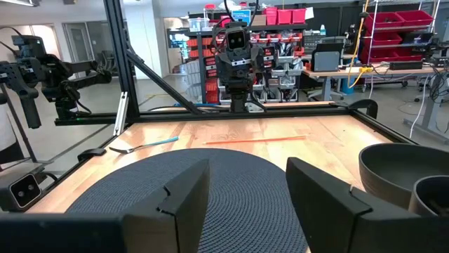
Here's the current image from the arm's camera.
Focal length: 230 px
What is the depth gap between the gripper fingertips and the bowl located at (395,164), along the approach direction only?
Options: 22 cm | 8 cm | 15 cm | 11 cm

22 cm

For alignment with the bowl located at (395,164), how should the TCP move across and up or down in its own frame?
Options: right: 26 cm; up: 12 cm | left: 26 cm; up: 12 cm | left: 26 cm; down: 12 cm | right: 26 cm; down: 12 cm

right: 26 cm; down: 12 cm

